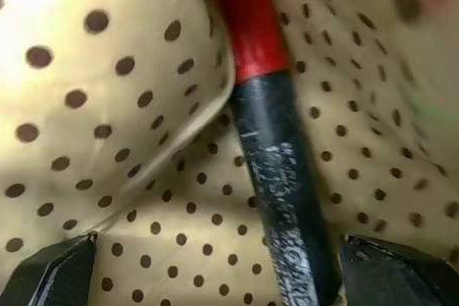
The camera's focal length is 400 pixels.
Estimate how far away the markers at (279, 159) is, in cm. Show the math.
True size ≈ 1.6 cm
Opposite edges: (248, 167), (310, 153)
Size in pixels = √((310 - 248)² + (167 - 153)²) = 64 px
Distance = focal length · true size / size in pixels = 400 · 1.6 / 64 = 10.0 cm
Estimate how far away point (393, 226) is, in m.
0.105
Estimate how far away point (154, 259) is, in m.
0.107
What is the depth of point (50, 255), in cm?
8.3
